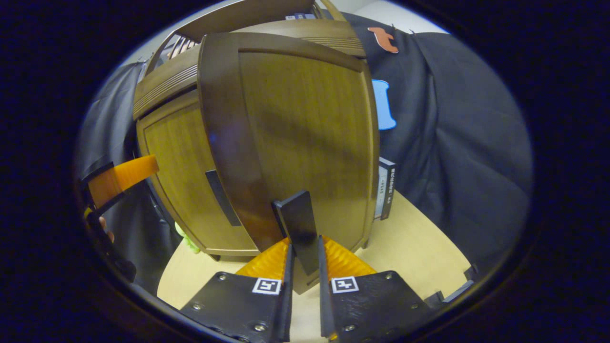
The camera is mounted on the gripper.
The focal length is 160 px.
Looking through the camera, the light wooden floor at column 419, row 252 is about 33 cm away.
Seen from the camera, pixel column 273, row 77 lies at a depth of 9 cm.
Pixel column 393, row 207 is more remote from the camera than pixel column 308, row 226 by 44 cm.
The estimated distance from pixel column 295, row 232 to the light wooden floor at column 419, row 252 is 49 cm.
